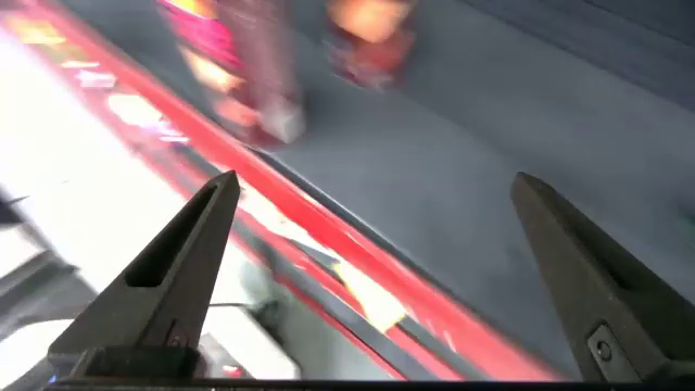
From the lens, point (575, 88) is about 36.6 centimetres away.
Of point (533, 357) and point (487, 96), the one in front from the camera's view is point (533, 357).
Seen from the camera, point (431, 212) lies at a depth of 30.7 centimetres.
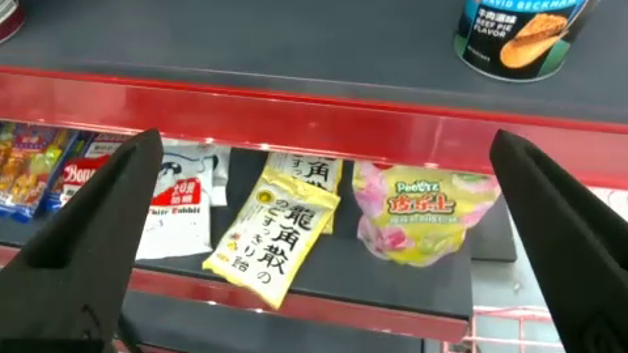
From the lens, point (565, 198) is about 9.9 centimetres away.
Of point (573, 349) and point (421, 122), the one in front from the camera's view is point (573, 349).
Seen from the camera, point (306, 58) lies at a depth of 27.0 centimetres.
